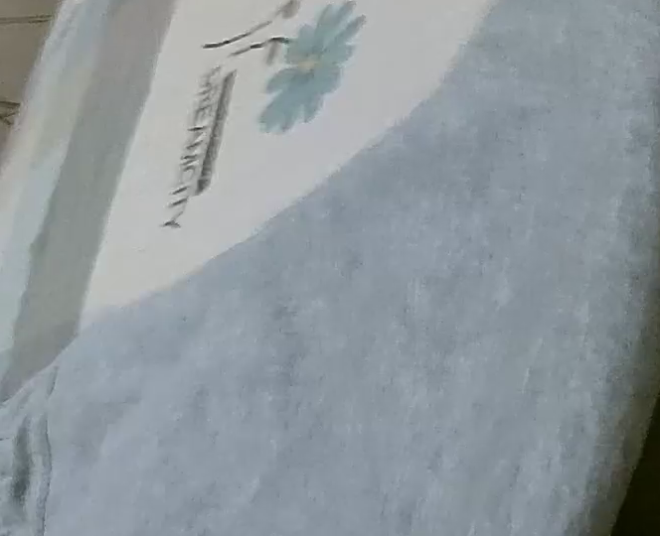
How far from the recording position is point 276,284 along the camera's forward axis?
179 millimetres

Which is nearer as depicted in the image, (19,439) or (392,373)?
(392,373)

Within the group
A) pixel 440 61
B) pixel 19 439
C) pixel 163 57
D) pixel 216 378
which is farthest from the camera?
pixel 163 57

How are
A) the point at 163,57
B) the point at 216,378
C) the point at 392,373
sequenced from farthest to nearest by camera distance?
the point at 163,57 → the point at 216,378 → the point at 392,373

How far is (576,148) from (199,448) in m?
0.114

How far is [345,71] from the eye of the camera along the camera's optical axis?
284mm

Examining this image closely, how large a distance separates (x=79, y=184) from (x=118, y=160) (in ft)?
0.344

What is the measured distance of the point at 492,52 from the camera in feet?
0.501

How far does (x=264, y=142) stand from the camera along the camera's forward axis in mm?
320

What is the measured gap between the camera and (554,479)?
0.319 feet

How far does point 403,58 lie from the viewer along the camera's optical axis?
251 mm

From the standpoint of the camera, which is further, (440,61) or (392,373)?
(440,61)

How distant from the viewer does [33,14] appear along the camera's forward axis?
6.615 ft

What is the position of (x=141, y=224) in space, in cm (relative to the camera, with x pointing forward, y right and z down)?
(40.9, -10.4, -2.6)

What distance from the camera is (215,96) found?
0.392 m

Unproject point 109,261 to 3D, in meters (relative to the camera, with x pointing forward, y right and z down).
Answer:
(0.433, -0.131, -0.006)

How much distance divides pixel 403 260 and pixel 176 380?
0.083 metres

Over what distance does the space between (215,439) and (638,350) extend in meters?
0.109

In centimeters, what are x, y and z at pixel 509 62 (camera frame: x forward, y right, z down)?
(14.8, 3.8, -4.3)

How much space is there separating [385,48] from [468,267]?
0.154 m

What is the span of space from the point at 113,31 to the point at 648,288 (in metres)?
0.694

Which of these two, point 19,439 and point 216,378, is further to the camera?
point 19,439

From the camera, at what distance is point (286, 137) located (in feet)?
1.000
